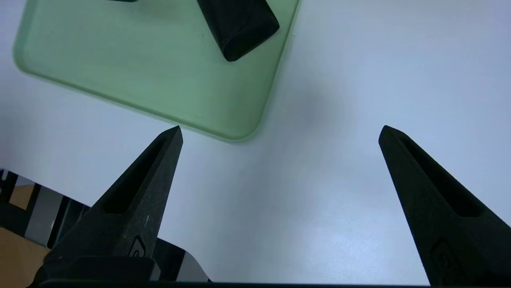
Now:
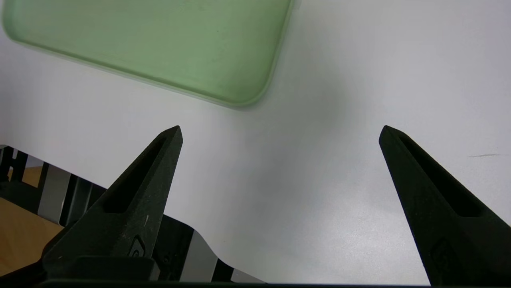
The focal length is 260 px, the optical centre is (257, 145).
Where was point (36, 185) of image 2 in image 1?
[24, 208]
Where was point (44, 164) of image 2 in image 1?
[35, 185]
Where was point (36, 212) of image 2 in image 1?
[22, 234]
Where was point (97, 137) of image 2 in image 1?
[97, 164]
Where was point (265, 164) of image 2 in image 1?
[257, 193]
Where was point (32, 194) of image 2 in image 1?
[20, 216]
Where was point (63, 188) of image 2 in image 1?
[54, 210]
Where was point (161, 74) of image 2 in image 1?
[162, 108]
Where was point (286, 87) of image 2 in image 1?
[277, 126]
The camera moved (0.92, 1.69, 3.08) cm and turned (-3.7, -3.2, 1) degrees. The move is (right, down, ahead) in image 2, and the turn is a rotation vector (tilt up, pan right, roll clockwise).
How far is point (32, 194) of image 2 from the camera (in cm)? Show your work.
Same point in image 1: (20, 216)
Lens distortion: small
Corrected for the turn = (20, 216) rotated by (3.7, 3.2, -1) degrees = (50, 199)
Parallax in x = 50 - 32 = 18 px
Pixels from centre = 50 - 257 = -207 px
Depth = (focal length * move right - pixels from centre * move ahead) / parallax = (260 * 0.92 - (-207) * 3.08) / 18 = (239.2 - (-637.56)) / 18 = 876.76 / 18 = 48.7 cm
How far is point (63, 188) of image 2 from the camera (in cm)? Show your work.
Same point in image 1: (54, 210)
Lens distortion: small
Corrected for the turn = (54, 210) rotated by (3.7, 3.2, -1) degrees = (80, 193)
Parallax in x = 80 - 63 = 17 px
Pixels from centre = 80 - 257 = -177 px
Depth = (focal length * move right - pixels from centre * move ahead) / parallax = (260 * 0.92 - (-177) * 3.08) / 17 = (239.2 - (-545.16)) / 17 = 784.36 / 17 = 46.1 cm
